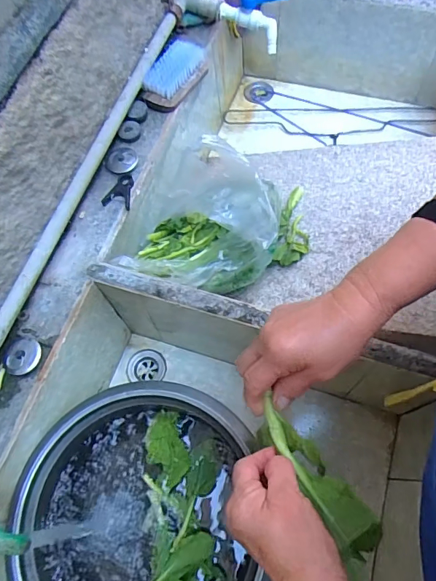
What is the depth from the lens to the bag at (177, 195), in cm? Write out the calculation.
Edges: (219, 137), (175, 281)
Real span parallel to the image plane ≈ 20.9 cm
Apparent span = √((219 - 175)² + (281 - 137)²) = 151 px
Focal length ≈ 420 px
Depth = focal length · real span / apparent span = 420 · 20.9 / 151 = 58.1 cm
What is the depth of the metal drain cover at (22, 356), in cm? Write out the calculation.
Edges: (23, 336), (23, 376)
Real span parallel to the image plane ≈ 4.8 cm
Apparent span = 376 - 336 = 40 px
Depth = focal length · real span / apparent span = 420 · 4.8 / 40 = 50.4 cm
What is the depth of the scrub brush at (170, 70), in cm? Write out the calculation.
Edges: (198, 45), (150, 106)
Real span parallel to the image plane ≈ 12.4 cm
Apparent span = √((198 - 150)² + (106 - 45)²) = 78 px
Depth = focal length · real span / apparent span = 420 · 12.4 / 78 = 66.8 cm
